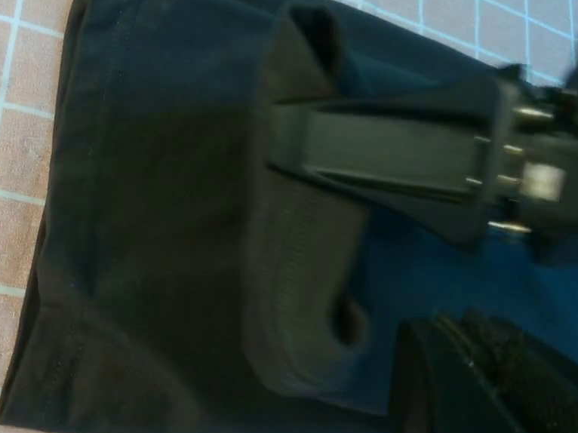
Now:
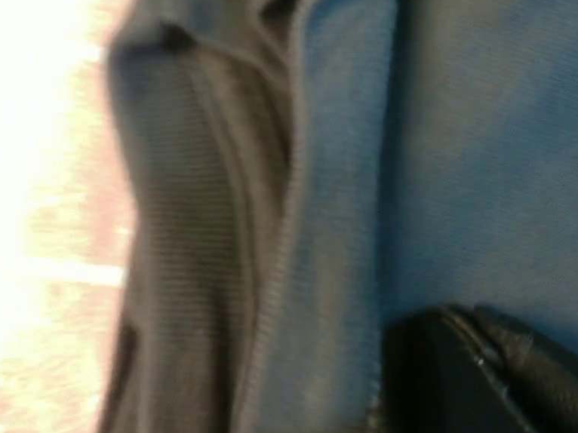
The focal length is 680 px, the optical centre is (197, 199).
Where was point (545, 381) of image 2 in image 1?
on the gripper
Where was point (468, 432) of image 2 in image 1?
on the gripper
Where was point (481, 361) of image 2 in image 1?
on the gripper
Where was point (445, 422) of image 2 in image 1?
on the gripper
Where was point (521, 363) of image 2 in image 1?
on the gripper
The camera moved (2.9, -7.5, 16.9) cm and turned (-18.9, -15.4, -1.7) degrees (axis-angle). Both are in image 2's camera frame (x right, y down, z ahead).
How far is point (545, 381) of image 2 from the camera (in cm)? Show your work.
In image 1: it moves with the camera, so can't triangulate
Depth by eye ~ 9.6 cm
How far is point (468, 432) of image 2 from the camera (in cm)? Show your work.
In image 1: it moves with the camera, so can't triangulate
Depth by eye ~ 8.6 cm
